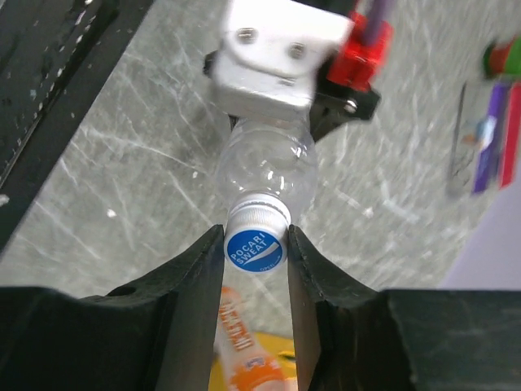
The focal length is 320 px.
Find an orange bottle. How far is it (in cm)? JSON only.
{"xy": [250, 370], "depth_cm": 31.2}
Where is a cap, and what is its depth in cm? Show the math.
Pixel: (259, 219)
Edges: (252, 272), (261, 193)
Span in the image = √((261 - 252)² + (272 - 193)²) = 80 px
Real span ≈ 3.7 cm
Depth = focal length · real span / span in the image = 320 · 3.7 / 80 = 14.8 cm
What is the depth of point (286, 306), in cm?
51.7
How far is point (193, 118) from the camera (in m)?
0.378
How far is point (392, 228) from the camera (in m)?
0.565
